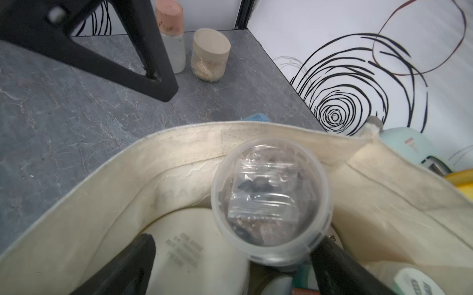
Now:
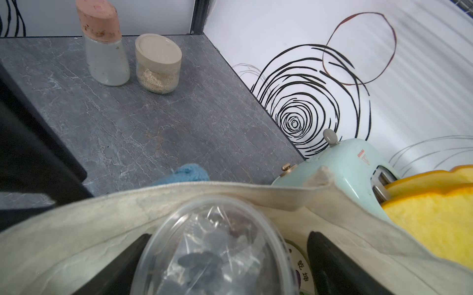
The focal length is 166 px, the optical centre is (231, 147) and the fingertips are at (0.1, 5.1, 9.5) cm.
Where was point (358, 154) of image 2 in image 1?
[405, 141]
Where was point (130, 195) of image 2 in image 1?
[219, 125]
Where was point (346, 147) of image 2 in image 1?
[392, 133]
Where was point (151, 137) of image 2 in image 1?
[200, 117]
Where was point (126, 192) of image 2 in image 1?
[217, 122]
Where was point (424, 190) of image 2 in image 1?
out of view
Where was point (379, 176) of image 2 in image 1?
[429, 166]
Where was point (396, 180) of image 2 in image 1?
[449, 173]
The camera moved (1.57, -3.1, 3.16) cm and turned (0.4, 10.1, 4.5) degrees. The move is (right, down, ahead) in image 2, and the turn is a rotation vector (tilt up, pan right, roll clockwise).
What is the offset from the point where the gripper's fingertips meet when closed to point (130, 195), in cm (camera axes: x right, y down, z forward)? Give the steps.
Match in image 1: (219, 125)
Lens distortion: small, but non-square pixels can throw off triangulation
Depth ~ 7.6 cm
Right of the camera = (x - centre x) * depth / focal length = (130 - 231) * 7.6 / 166 = -4.6 cm
Down from the camera = (y - centre y) * depth / focal length = (195 - 147) * 7.6 / 166 = 2.2 cm
Offset = (right, down, depth) - fingertips = (-4.6, 2.2, 7.6) - (0.1, 5.1, 9.5) = (-4.7, -2.9, -1.9) cm
Between the fingers? no
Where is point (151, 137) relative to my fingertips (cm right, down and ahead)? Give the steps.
Match in image 1: (200, 117)
Lens distortion: small, but non-square pixels can throw off triangulation
Depth ~ 29.9 cm
Right of the camera = (x - centre x) * depth / focal length = (151 - 231) * 29.9 / 166 = -14.4 cm
Down from the camera = (y - centre y) * depth / focal length = (137 - 147) * 29.9 / 166 = -1.8 cm
Offset = (right, down, depth) - fingertips = (-14.4, -1.8, 29.9) - (0.1, 5.1, 9.5) = (-14.5, -6.9, 20.4) cm
Between the fingers? no
